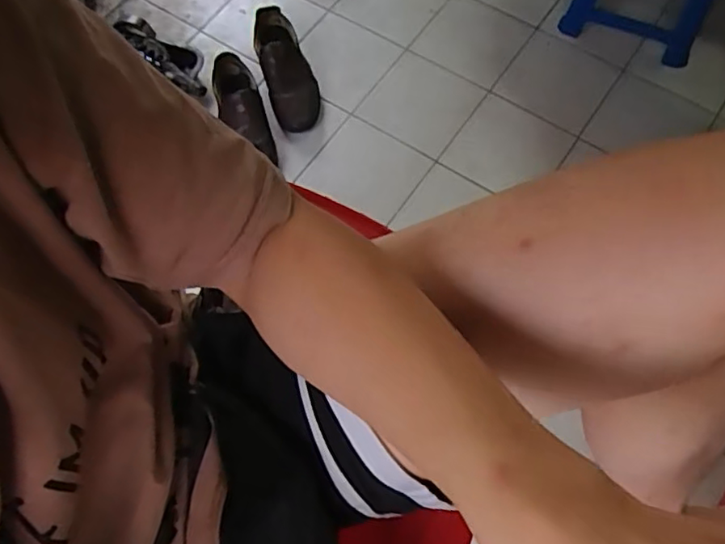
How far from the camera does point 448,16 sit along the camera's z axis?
4.252 feet

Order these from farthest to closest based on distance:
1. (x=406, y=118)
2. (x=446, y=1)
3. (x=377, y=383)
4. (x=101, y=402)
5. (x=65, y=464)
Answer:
1. (x=446, y=1)
2. (x=406, y=118)
3. (x=101, y=402)
4. (x=65, y=464)
5. (x=377, y=383)

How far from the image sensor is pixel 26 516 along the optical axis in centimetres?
28.4

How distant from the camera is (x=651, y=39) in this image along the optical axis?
1.219m

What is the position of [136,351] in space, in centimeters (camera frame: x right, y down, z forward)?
(-13.6, 4.8, 35.6)

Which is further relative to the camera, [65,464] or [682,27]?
[682,27]

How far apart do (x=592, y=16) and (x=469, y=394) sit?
1245 mm

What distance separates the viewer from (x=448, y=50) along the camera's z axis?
4.109ft

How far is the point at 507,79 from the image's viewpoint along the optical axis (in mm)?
1205

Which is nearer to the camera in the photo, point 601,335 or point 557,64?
point 601,335

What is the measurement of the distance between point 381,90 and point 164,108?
98.7 centimetres

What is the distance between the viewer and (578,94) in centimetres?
118.1

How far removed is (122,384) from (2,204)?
5.48 inches

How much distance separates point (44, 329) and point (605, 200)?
0.861 feet

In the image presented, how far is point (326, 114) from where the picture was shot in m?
1.214

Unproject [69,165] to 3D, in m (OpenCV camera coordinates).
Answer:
(-0.118, -0.043, 0.241)

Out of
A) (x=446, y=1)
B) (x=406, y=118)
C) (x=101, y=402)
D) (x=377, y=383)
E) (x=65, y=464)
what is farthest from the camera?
(x=446, y=1)

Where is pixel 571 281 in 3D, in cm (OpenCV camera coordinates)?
(9.8, 0.5, 27.5)

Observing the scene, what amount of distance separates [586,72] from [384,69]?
0.412 meters

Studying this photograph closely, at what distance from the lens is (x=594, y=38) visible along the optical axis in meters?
1.252

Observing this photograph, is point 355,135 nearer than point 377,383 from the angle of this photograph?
No

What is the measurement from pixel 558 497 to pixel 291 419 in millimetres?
245

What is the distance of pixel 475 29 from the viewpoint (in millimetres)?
1274
